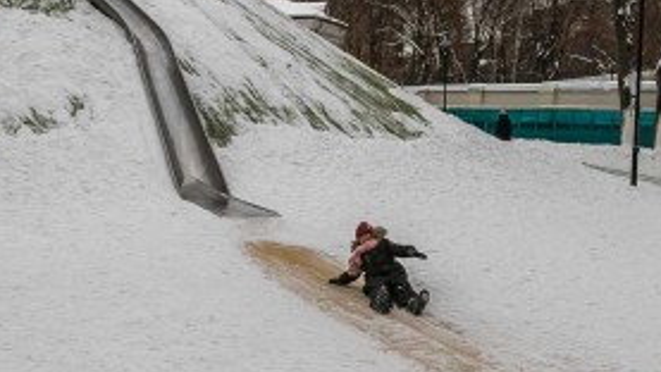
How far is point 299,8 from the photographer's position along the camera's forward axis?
3898 cm

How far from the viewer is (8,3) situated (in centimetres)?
1262

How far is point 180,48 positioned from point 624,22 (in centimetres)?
1566

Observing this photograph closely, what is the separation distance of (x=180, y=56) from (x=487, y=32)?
4474 cm

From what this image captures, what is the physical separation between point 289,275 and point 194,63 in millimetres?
6294

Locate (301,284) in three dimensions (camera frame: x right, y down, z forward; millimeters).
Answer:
(-287, 929, 7450)

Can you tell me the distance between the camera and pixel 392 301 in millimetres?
7248

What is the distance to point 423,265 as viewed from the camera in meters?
8.86

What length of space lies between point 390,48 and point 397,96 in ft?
132

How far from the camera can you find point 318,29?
1498 inches

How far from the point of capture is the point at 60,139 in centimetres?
996

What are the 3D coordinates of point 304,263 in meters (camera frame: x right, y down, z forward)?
(-0.29, 0.80, 8.15)

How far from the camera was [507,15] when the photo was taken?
170 ft

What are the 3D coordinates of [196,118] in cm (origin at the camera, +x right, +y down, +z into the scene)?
(-191, -95, 1120)

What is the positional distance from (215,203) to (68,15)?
5.25 meters

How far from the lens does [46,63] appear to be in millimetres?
11364

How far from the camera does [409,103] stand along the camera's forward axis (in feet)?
56.9
